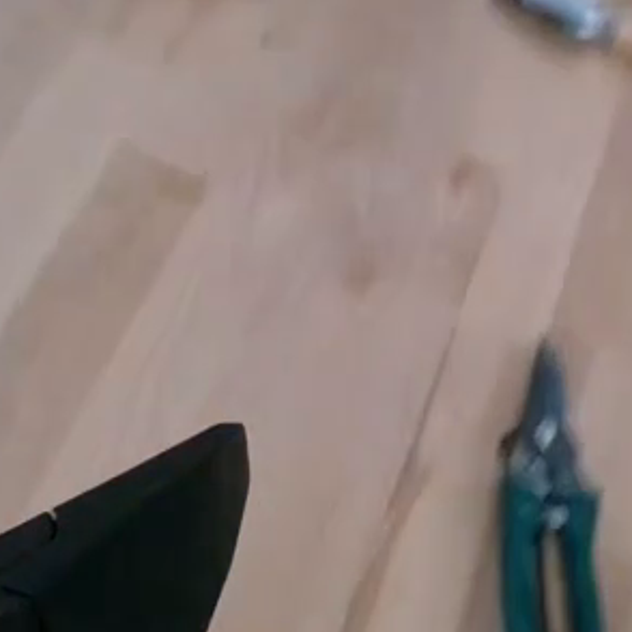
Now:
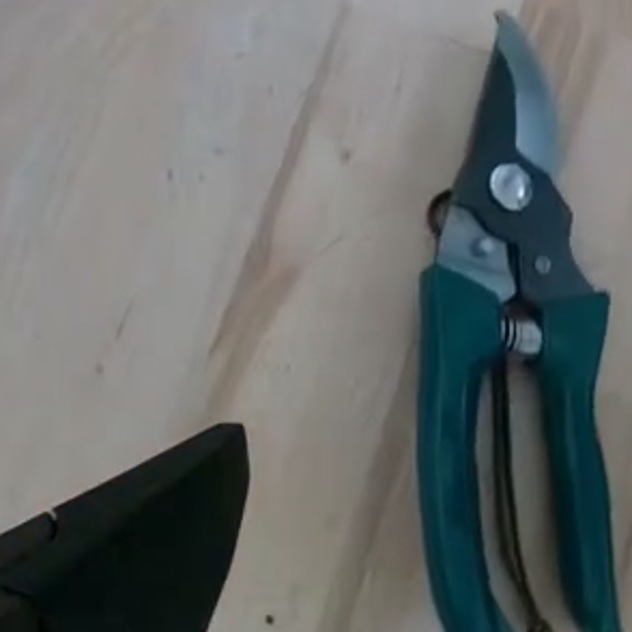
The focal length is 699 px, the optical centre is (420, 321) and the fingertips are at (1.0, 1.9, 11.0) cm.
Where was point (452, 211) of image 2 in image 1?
[518, 442]
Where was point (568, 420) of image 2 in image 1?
[581, 567]
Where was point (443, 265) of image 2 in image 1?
[511, 474]
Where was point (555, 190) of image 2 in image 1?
[570, 435]
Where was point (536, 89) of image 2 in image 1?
[559, 378]
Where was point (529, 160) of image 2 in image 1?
[557, 418]
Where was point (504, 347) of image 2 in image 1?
[545, 524]
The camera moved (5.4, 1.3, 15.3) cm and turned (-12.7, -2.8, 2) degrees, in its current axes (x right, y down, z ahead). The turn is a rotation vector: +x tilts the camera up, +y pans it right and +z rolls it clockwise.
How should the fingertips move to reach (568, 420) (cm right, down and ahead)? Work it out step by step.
Same point in image 1: (581, 567)
Lens distortion: small
Corrected for the turn = (581, 567) rotated by (12.7, 2.8, -2) degrees = (614, 399)
Disparity in x = 614 - 568 = 46 px
Pixels from centre = 614 - 420 = 194 px
Depth = (focal length * move right - pixels from centre * move ahead) / disparity = (699 * 5.4 - 194 * 15.3) / 46 = (3774.6 - 2968.2) / 46 = 806.4 / 46 = 17.5 cm
Right of the camera = (x - centre x) * depth / focal length = (568 - 420) * 17.5 / 699 = 3.7 cm
Down from the camera = (y - centre y) * depth / focal length = (420 - 321) * 17.5 / 699 = 2.5 cm
Offset = (right, down, depth) - fingertips = (3.7, 2.5, 17.5) - (1.0, 1.9, 11.0) = (2.7, 0.6, 6.5) cm
Between the fingers? no
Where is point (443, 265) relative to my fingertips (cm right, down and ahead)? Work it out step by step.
Same point in image 1: (511, 474)
Lens distortion: small
Corrected for the turn = (511, 474) rotated by (12.7, 2.8, -2) degrees = (546, 313)
Disparity in x = 546 - 443 = 103 px
Pixels from centre = 546 - 420 = 126 px
Depth = (focal length * move right - pixels from centre * move ahead) / disparity = (699 * 5.4 - 126 * 15.3) / 103 = (3774.6 - 1927.8) / 103 = 1846.8 / 103 = 17.9 cm
Right of the camera = (x - centre x) * depth / focal length = (443 - 420) * 17.9 / 699 = 0.6 cm
Down from the camera = (y - centre y) * depth / focal length = (265 - 321) * 17.9 / 699 = -1.4 cm
Offset = (right, down, depth) - fingertips = (0.6, -1.4, 17.9) - (1.0, 1.9, 11.0) = (-0.4, -3.3, 6.9) cm
Between the fingers? no
